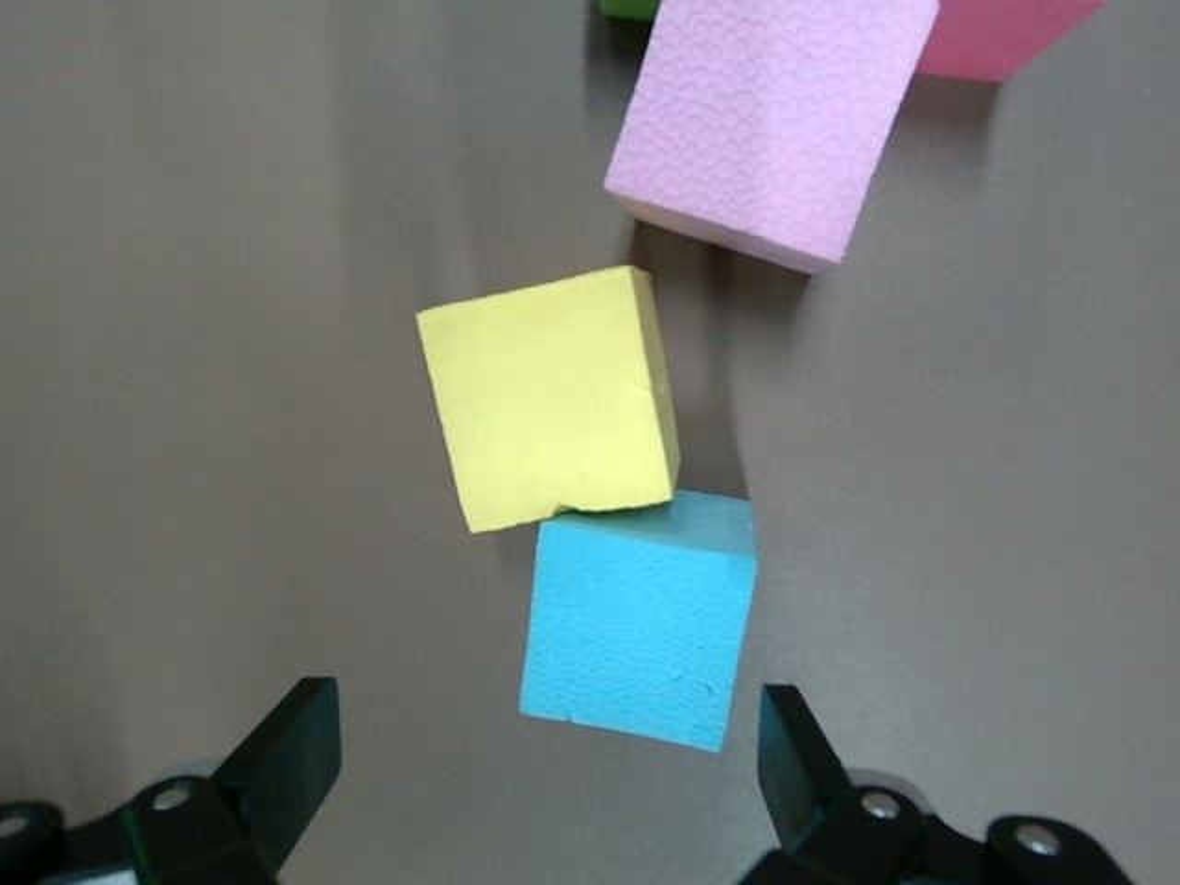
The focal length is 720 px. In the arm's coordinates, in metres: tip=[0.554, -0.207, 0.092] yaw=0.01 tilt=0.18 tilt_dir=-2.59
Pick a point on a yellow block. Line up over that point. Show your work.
Yellow block: pixel (546, 373)
Where the gripper would land: (578, 649)
Gap right in the image ≈ -0.006 m
Gap up in the image ≈ 0.077 m
Image right, in the arm's axes = (cos(yaw), sin(yaw)) = (cos(0.01), sin(0.01)) = (1.000, 0.010)
Image up, in the arm's axes = (-sin(yaw), cos(yaw)) = (-0.010, 1.000)
Move = gap right × image right + gap up × image up = -0.006 × (1.000, 0.010) + 0.077 × (-0.010, 1.000) = (-0.007, 0.077) m
Goal = tip + move = (0.554, -0.207) + (-0.007, 0.077) = (0.547, -0.130) m
Distance to move = √((-0.007)² + 0.077²) = 0.077 m
Lined up before the move (within 0.02 m)? 0.077 ≥ 0.02, so no
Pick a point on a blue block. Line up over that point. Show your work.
Blue block: pixel (640, 590)
Where the gripper would land: (578, 649)
Gap right in the image ≈ 0.017 m
Gap up in the image ≈ 0.018 m
Image right, in the arm's axes = (cos(yaw), sin(yaw)) = (cos(0.01), sin(0.01)) = (1.000, 0.010)
Image up, in the arm's axes = (-sin(yaw), cos(yaw)) = (-0.010, 1.000)
Move = gap right × image right + gap up × image up = 0.017 × (1.000, 0.010) + 0.018 × (-0.010, 1.000) = (0.017, 0.018) m
Goal = tip + move = (0.554, -0.207) + (0.017, 0.018) = (0.571, -0.189) m
Distance to move = √(0.017² + 0.018²) = 0.025 m
Lined up before the move (within 0.02 m)? 0.025 ≥ 0.02, so no
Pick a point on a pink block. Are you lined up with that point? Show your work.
Pink block: pixel (764, 102)
Where the gripper would land: (578, 649)
Gap right in the image ≈ 0.047 m
Gap up in the image ≈ 0.140 m
Image right, in the arm's axes = (cos(yaw), sin(yaw)) = (cos(0.01), sin(0.01)) = (1.000, 0.010)
Image up, in the arm's axes = (-sin(yaw), cos(yaw)) = (-0.010, 1.000)
Move = gap right × image right + gap up × image up = 0.047 × (1.000, 0.010) + 0.140 × (-0.010, 1.000) = (0.046, 0.140) m
Goal = tip + move = (0.554, -0.207) + (0.046, 0.140) = (0.600, -0.067) m
Distance to move = √(0.046² + 0.140²) = 0.147 m
Lined up (within 0.02 m)? 0.147 ≥ 0.02, so no
